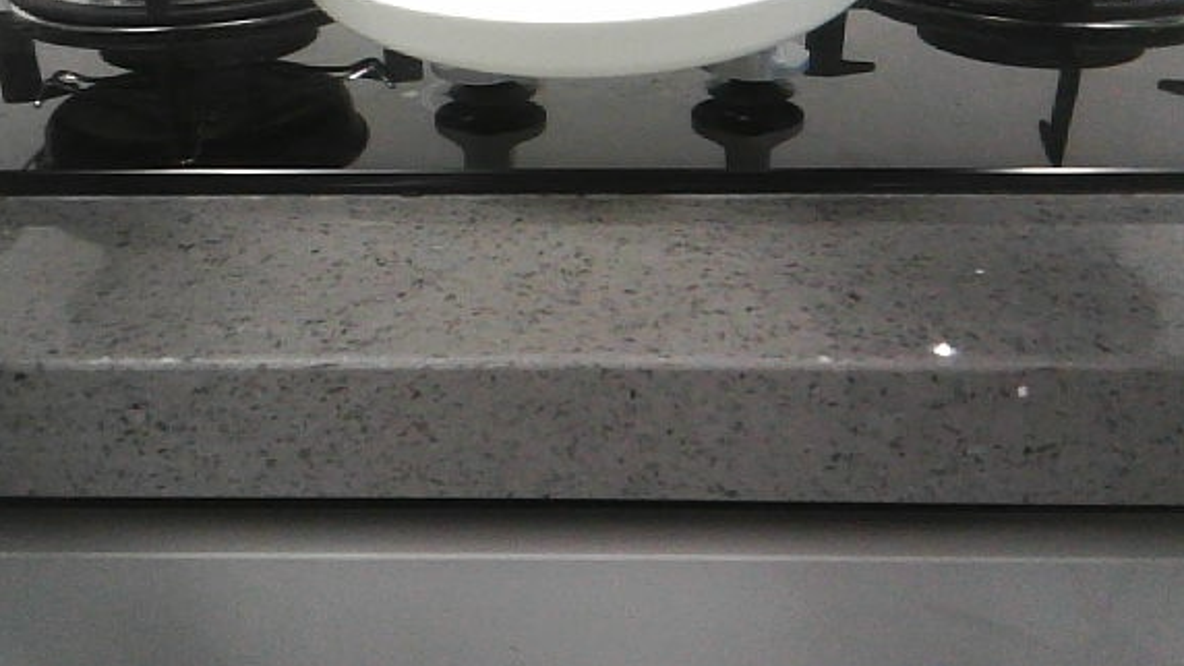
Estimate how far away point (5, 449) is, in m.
0.243
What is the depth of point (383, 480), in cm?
24.4
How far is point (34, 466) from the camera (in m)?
0.244
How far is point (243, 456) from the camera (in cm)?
24.2
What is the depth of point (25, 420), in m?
0.239
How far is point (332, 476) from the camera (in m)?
0.244
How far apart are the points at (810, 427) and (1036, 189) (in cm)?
12.3
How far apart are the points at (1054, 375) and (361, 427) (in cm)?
15.9
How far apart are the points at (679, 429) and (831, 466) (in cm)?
3.8
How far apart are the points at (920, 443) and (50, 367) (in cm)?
20.2
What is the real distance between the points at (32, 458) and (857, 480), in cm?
19.7
